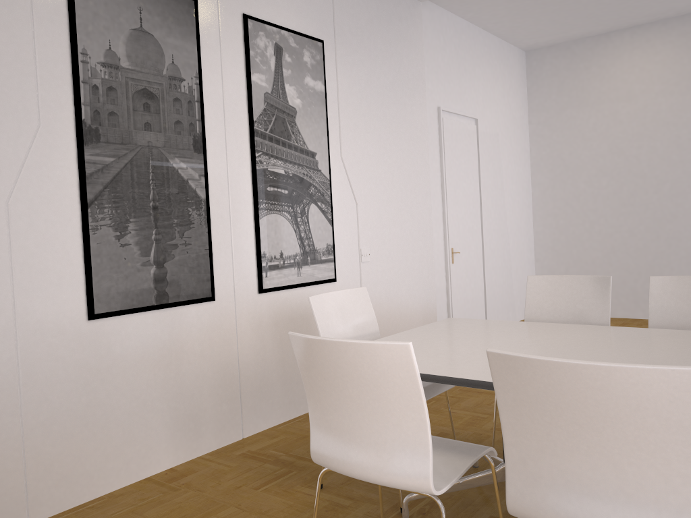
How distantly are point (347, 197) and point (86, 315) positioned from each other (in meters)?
2.21

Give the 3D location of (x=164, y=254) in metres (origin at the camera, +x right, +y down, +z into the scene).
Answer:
(-0.99, 0.04, 3.27)

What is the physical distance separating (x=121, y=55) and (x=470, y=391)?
3.26 m

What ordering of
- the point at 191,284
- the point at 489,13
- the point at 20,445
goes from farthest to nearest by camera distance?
the point at 489,13 > the point at 191,284 > the point at 20,445

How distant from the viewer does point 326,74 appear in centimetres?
443

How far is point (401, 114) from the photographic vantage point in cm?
522

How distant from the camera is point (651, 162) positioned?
7.07 m

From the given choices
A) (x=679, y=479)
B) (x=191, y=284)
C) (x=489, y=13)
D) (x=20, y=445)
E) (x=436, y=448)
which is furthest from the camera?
(x=489, y=13)

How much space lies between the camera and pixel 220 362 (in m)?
3.58

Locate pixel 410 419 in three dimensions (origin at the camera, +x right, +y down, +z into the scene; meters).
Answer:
(0.19, 0.51, 1.76)

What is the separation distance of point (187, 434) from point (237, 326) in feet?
2.27

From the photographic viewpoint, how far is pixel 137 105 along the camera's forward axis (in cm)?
317

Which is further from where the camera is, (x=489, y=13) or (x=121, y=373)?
(x=489, y=13)

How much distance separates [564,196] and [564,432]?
676cm

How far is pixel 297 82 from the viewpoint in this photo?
13.6 ft

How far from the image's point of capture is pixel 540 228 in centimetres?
794

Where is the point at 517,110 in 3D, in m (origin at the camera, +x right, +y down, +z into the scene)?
(2.21, -1.75, 7.69)

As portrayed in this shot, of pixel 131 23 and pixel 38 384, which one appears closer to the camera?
pixel 38 384

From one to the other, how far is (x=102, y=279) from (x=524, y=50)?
6638mm

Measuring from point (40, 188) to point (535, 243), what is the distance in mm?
6547

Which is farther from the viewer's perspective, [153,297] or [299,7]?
[299,7]

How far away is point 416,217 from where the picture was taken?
5.37 meters

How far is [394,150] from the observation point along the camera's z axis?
16.8 feet
